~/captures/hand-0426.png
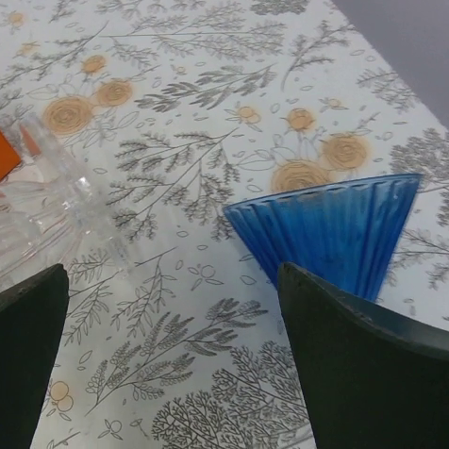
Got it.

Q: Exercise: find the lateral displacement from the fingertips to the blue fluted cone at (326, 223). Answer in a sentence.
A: It's 72 millimeters to the right.
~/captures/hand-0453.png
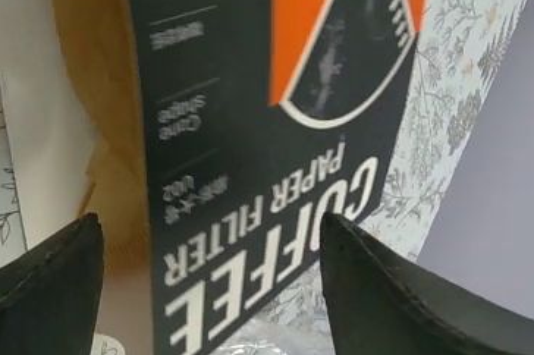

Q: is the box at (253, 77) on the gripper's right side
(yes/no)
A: Yes
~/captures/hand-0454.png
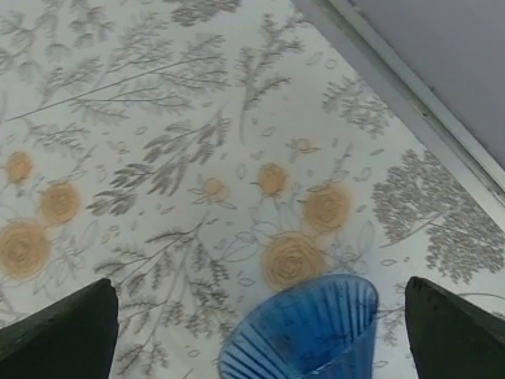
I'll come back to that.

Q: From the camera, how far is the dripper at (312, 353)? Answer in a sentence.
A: It's about 292 millimeters away.
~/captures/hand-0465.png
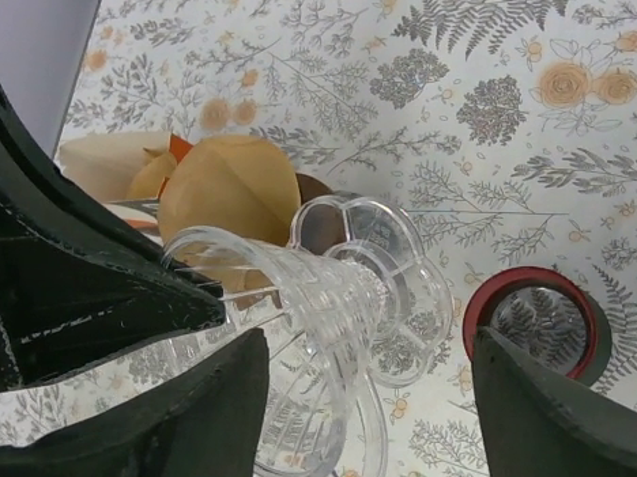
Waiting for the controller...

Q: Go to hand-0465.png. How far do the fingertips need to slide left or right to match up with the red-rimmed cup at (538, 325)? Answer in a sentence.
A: It comes to 131 millimeters to the right.
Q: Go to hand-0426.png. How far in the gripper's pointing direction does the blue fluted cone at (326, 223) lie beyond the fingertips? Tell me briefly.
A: 29 millimeters from the fingertips.
